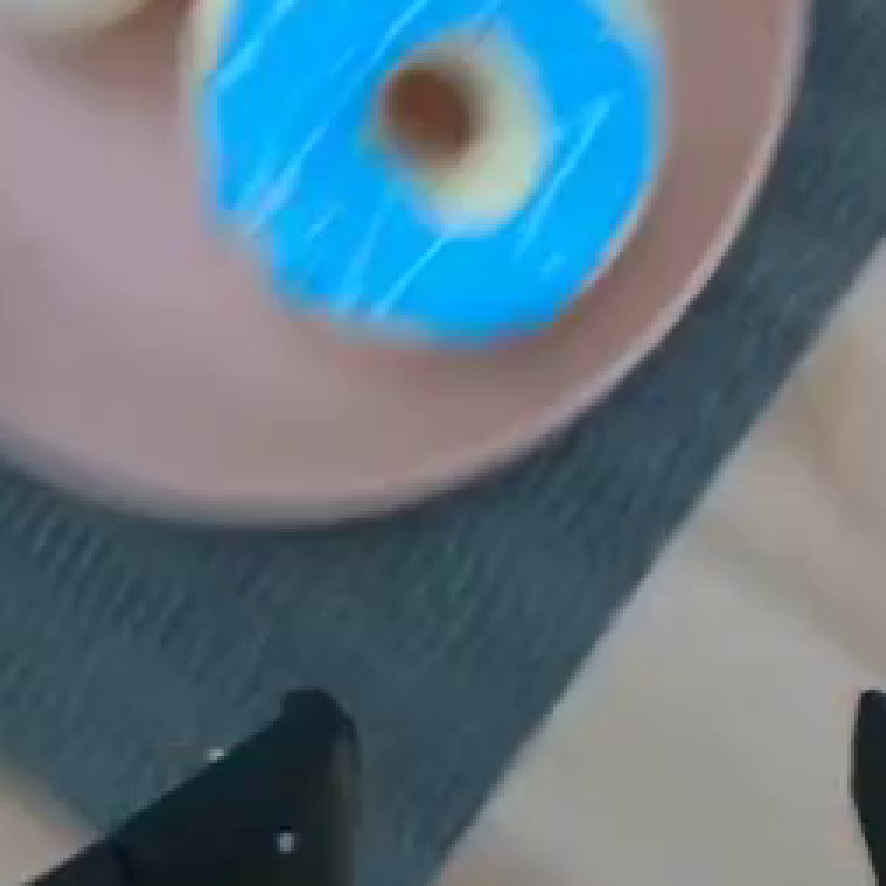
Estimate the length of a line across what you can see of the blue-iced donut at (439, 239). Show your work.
Real size: about 7.7 cm
Edges: (197, 124), (663, 124)
Size in the image = 663 - 197 = 466 px
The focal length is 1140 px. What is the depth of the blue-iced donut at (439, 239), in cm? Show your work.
Distance from the camera = focal length * real size / size in the image = 1140 * 7.7 / 466 = 18.8 cm
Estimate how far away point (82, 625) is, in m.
0.244
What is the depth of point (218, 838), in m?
0.074
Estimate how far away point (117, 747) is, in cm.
24.4
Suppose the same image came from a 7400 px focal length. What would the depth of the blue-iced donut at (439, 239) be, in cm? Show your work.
Distance from the camera = focal length * real size / size in the image = 7400 * 7.7 / 466 = 122.3 cm
